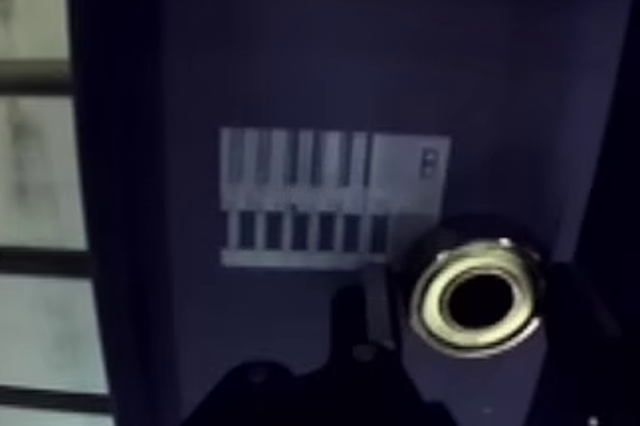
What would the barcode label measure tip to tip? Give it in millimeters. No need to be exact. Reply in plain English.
I'd put the barcode label at 50 millimeters.
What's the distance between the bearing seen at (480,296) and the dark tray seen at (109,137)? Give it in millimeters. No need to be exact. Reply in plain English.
About 94 millimeters.
